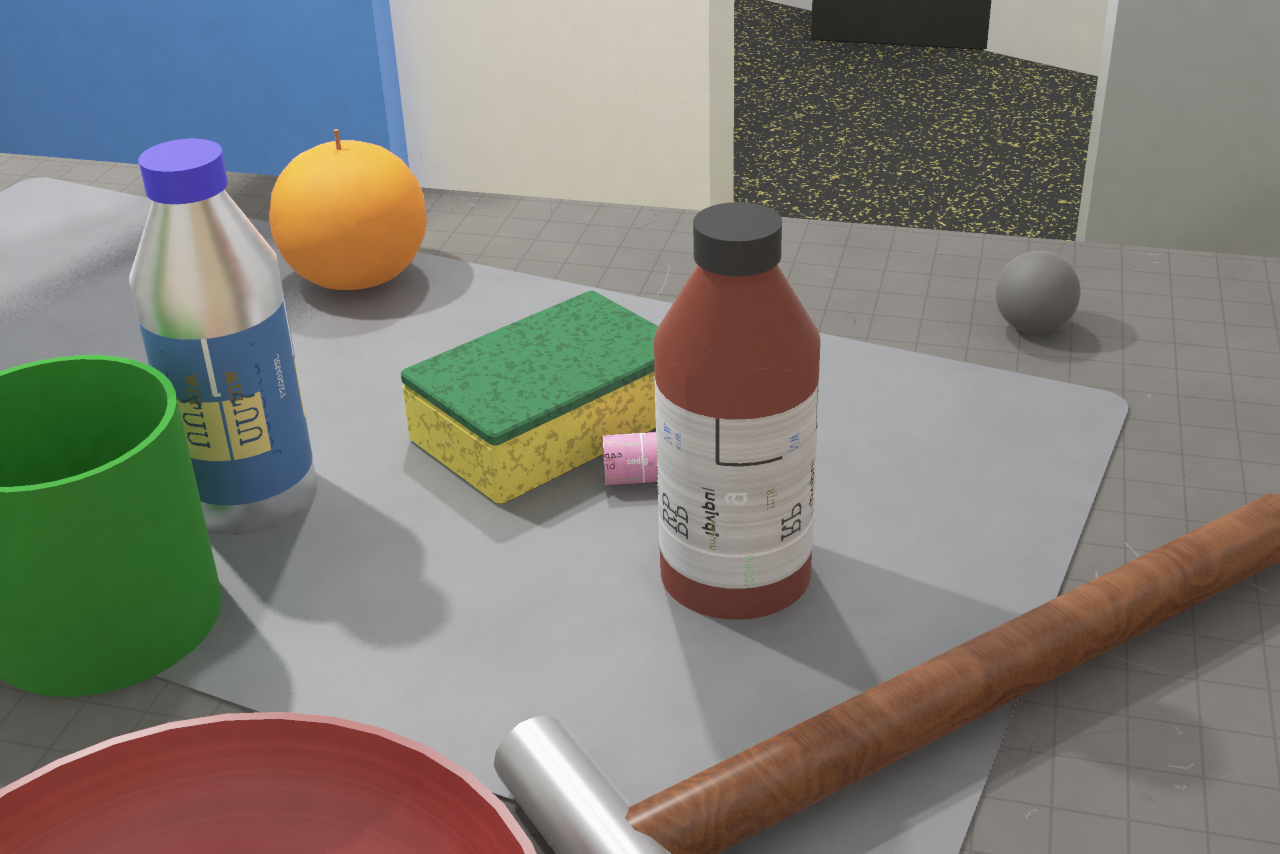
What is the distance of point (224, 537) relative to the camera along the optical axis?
2.070ft

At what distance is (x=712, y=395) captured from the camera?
0.526 meters

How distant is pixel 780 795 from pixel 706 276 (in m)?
0.172

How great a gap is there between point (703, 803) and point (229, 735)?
0.146 metres

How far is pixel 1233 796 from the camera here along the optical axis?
501mm

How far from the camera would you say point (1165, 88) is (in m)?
1.946

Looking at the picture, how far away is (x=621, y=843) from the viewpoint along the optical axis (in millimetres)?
456

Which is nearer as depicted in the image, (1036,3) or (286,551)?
(286,551)

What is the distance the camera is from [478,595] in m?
0.595

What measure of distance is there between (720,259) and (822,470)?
0.559 feet

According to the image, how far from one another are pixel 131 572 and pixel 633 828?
7.98 inches

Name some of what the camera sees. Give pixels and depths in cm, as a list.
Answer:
- bottle (222,341): 58.4 cm
- sponge (535,395): 64.7 cm

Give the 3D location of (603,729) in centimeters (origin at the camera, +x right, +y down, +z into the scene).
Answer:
(-1.3, 10.4, 53.3)

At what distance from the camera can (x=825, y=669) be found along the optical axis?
55.5 centimetres

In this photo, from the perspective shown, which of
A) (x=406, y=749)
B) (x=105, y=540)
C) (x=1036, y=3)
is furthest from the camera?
(x=1036, y=3)

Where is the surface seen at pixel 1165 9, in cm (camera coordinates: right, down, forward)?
(64.4, -51.2, 189.4)

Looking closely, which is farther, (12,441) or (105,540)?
(12,441)

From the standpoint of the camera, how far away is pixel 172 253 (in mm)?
571
